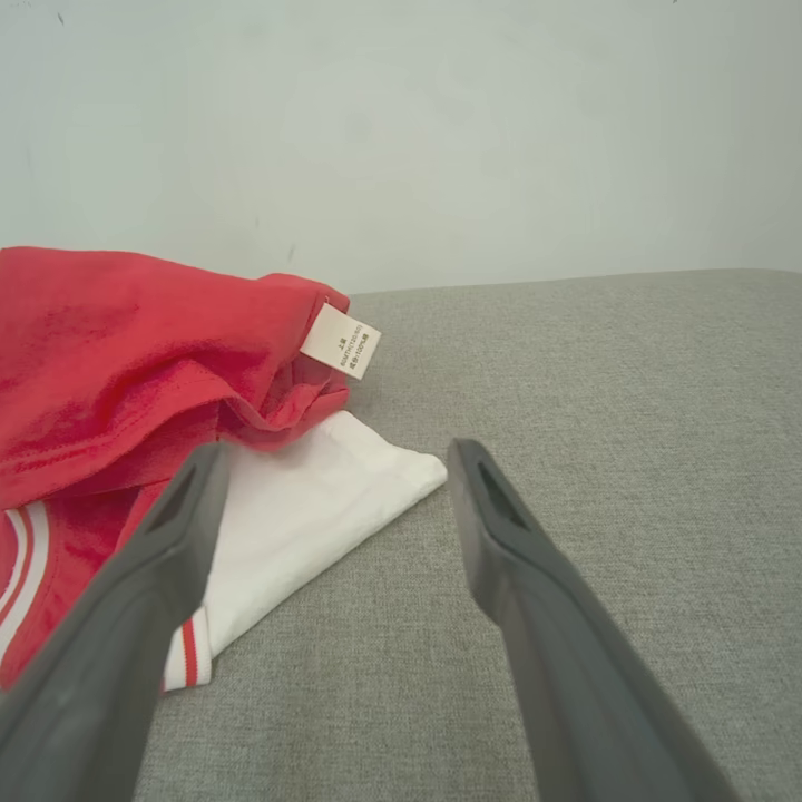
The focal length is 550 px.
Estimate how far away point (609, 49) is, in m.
0.524
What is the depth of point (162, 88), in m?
0.560
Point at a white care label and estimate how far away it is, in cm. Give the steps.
Location: (343, 341)
Opposite edges: (311, 326), (370, 356)
Size in pixels = √((370 - 311)² + (356 - 326)²) = 66 px
Physical size ≈ 3.1 cm
Depth = focal length · physical size / size in pixels = 550 · 3.1 / 66 = 25.8 cm
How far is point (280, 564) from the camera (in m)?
0.210
